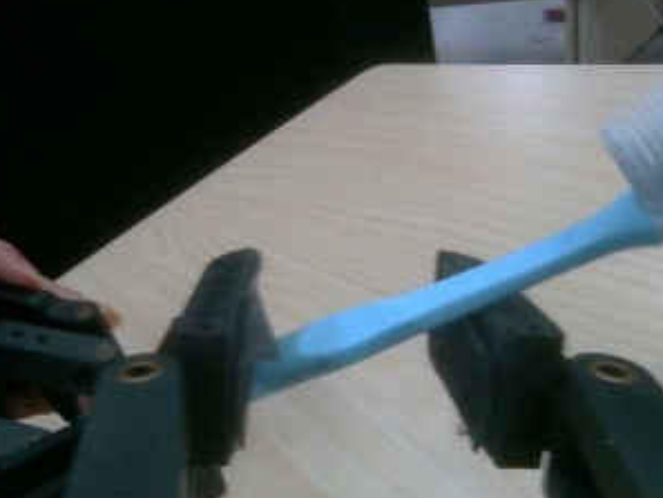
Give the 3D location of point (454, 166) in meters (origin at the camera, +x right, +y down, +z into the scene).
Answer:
(0.091, -0.062, 0.370)

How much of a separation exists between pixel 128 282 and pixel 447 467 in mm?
288

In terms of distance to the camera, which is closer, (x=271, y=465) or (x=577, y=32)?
(x=271, y=465)

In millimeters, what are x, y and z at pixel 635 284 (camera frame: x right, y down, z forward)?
(145, 17, 241)

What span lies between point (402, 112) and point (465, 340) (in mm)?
418

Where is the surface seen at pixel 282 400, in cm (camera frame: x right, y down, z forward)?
(-2.5, 7.8, 24.7)

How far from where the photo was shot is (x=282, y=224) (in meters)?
0.38

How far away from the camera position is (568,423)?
2.68 inches

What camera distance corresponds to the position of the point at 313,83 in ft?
4.58

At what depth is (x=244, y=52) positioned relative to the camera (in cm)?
114.7

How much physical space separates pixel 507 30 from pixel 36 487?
265.6 centimetres

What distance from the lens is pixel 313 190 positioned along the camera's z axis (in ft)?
1.33

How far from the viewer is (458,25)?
8.562 feet

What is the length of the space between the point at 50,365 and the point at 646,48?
86.35 inches

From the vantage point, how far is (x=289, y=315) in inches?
11.62

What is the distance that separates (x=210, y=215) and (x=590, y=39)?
1613mm

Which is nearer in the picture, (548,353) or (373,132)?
(548,353)

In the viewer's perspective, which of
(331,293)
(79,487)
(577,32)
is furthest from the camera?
(577,32)

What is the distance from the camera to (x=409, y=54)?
55.07 inches

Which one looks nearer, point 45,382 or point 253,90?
point 45,382

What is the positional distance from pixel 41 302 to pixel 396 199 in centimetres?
25.4

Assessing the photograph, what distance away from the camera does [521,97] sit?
42.3cm

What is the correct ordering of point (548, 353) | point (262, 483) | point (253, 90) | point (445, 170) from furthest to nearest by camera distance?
point (253, 90), point (445, 170), point (262, 483), point (548, 353)
